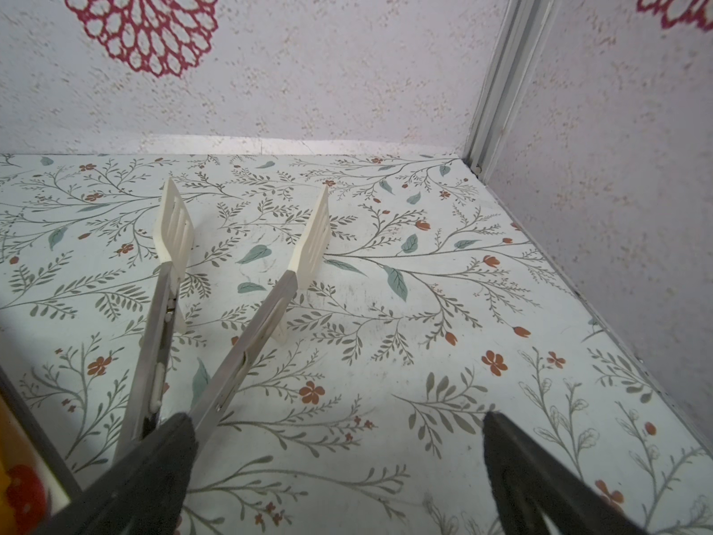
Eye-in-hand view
**Question:** From this vantage point, how far off is the bench at pixel x=425, y=301? Roughly is fine.
**Answer:** The camera is 0.25 meters from the bench at pixel x=425, y=301.

**Question:** From this vantage point, how far off is point x=14, y=205? Roughly is fine.
**Answer:** The camera is 0.29 meters from point x=14, y=205.

**Question:** From this vantage point, how far off is point x=180, y=191? Roughly is fine.
**Answer:** The camera is 0.33 meters from point x=180, y=191.

**Question:** From this vantage point, how far off is point x=546, y=247? Roughly is fine.
**Answer:** The camera is 0.39 meters from point x=546, y=247.

**Question:** From this vantage point, how far off is point x=88, y=336? Roughly is fine.
**Answer:** The camera is 0.20 meters from point x=88, y=336.

**Question:** From this vantage point, how far off is point x=628, y=419? Roughly is fine.
**Answer:** The camera is 0.20 meters from point x=628, y=419.

**Question:** What's the distance to point x=398, y=21 from the camera position? Roughly is fine.
**Answer:** Close to 0.37 meters.

**Question:** The bench at pixel x=425, y=301 and point x=628, y=419: distance? Roughly is fine.
**Answer:** Just about 0.14 meters.

